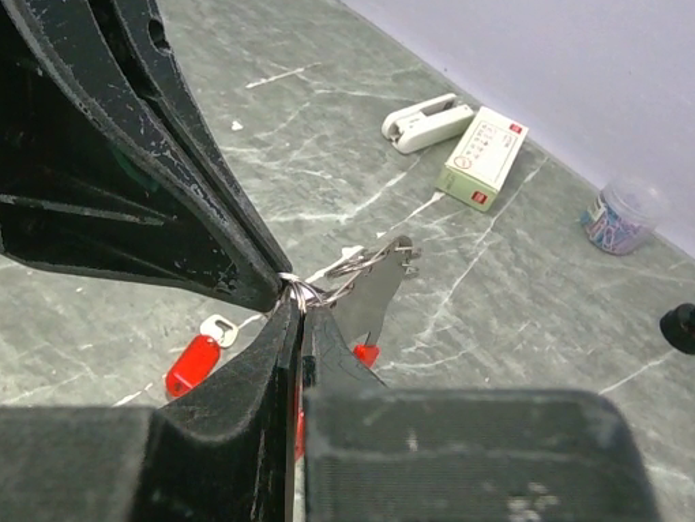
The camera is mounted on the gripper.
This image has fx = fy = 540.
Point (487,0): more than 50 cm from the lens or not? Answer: yep
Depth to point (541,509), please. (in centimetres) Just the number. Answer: 3.1
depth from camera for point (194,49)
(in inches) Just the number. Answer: 22.8
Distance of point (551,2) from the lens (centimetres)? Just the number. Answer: 55.3
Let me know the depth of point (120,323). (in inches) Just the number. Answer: 14.5
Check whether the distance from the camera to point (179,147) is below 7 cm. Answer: nope
